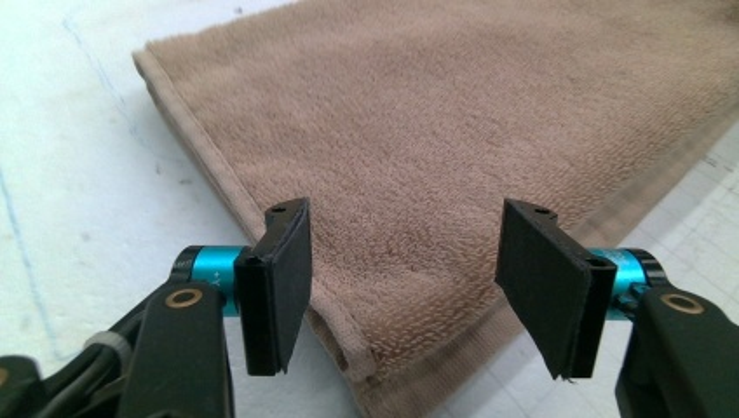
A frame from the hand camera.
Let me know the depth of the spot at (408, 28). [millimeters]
197 millimeters.
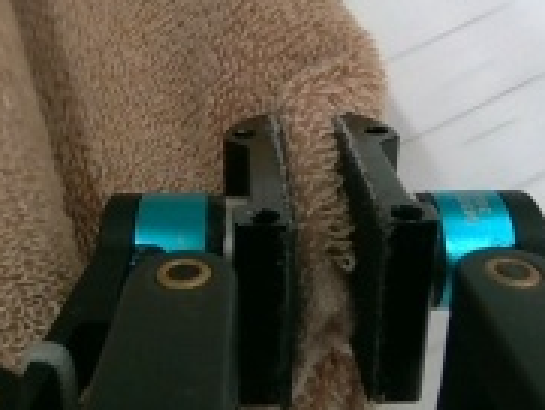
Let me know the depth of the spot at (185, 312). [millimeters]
64 millimeters.
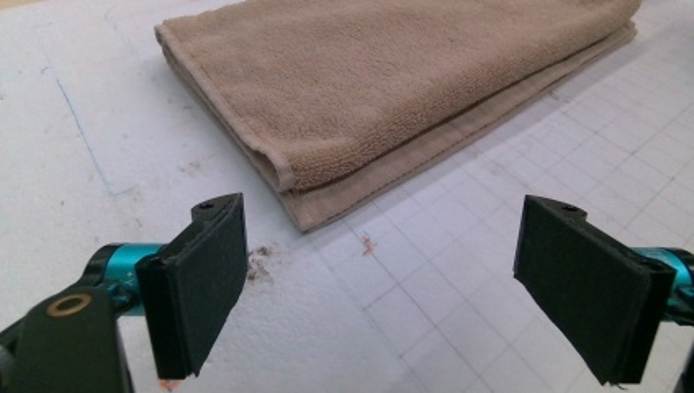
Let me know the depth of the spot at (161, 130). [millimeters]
215 millimeters.
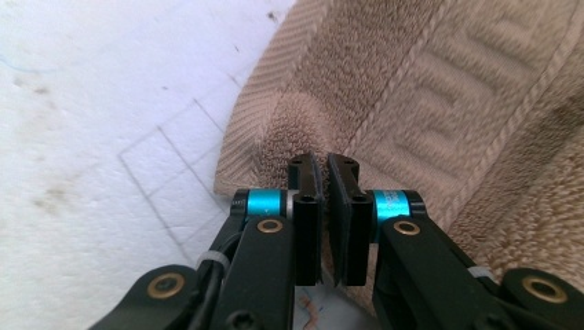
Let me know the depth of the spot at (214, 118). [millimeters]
130 millimeters.
